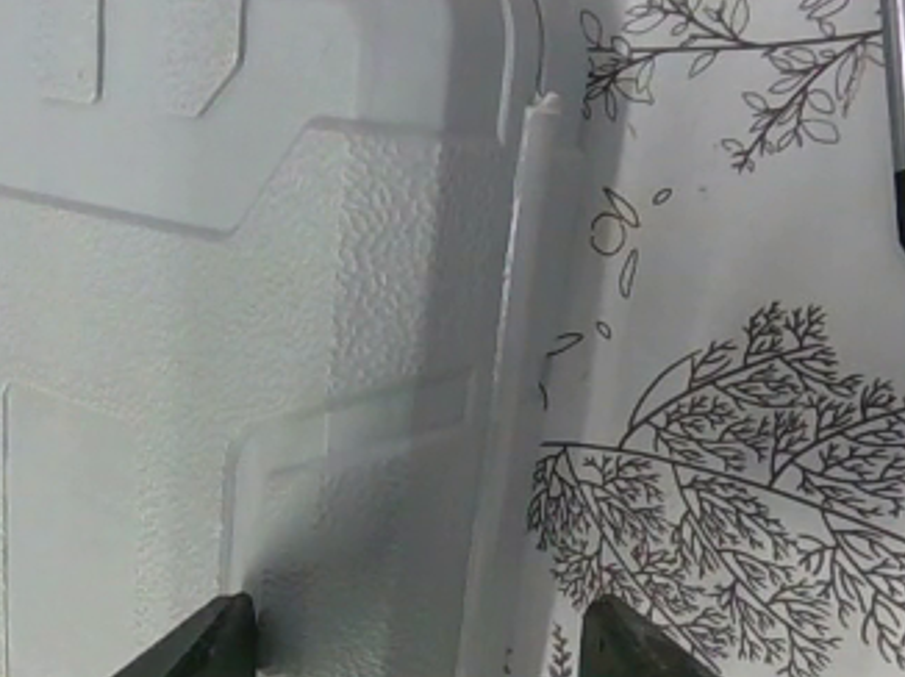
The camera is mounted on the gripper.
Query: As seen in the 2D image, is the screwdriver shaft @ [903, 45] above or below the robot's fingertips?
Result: Above.
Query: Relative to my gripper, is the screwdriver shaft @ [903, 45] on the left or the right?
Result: right
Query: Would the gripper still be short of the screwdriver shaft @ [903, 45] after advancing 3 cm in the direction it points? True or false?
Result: True.
